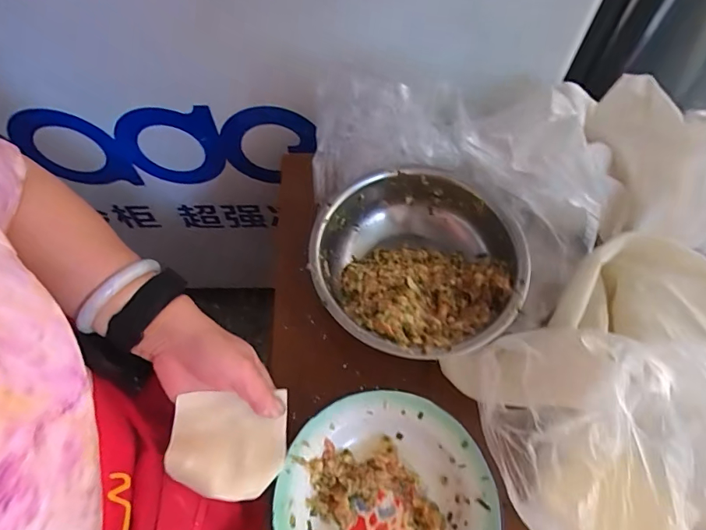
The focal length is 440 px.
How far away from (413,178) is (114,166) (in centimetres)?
46.3

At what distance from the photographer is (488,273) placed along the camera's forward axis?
43.1 cm

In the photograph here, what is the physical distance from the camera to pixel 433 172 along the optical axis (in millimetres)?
457

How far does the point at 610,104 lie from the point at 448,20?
0.21m

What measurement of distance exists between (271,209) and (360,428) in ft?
1.48

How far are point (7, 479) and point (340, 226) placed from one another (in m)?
0.33

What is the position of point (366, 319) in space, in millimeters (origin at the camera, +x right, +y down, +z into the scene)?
(12, 49, 397)

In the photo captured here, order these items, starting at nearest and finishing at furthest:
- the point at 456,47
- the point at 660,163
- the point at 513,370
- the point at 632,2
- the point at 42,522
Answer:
the point at 42,522, the point at 513,370, the point at 660,163, the point at 456,47, the point at 632,2

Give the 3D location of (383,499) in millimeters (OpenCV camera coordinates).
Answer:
(25, 195, 363)

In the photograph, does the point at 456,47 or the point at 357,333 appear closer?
the point at 357,333

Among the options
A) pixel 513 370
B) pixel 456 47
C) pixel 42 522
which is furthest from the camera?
pixel 456 47

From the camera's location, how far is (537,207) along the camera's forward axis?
42.6cm

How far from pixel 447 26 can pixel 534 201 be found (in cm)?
21.4

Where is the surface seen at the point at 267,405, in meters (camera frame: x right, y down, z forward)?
(-0.068, 0.112, 0.346)

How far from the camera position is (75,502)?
0.759 ft

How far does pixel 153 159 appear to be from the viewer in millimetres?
632

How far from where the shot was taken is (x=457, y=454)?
0.36 meters

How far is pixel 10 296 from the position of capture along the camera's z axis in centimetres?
21.7

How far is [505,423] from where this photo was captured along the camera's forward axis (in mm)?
333

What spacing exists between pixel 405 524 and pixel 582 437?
156 millimetres

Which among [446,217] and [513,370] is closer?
[513,370]

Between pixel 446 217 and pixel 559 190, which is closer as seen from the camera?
pixel 559 190

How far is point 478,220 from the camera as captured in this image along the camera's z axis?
460 mm
